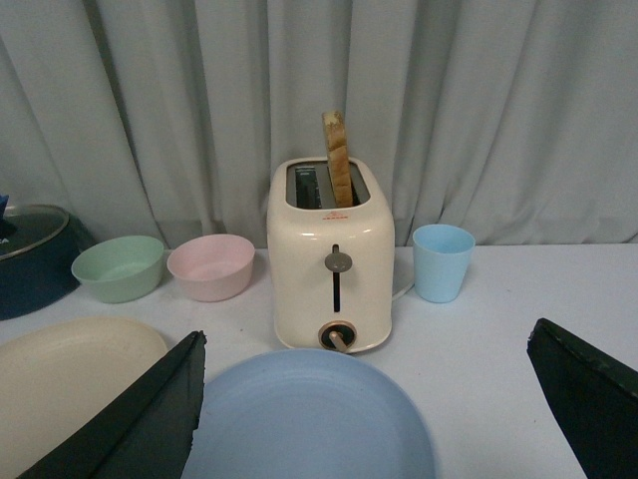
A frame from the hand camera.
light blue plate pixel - (310, 418)
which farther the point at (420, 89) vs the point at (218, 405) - The point at (420, 89).
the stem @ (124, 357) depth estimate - Not in view.
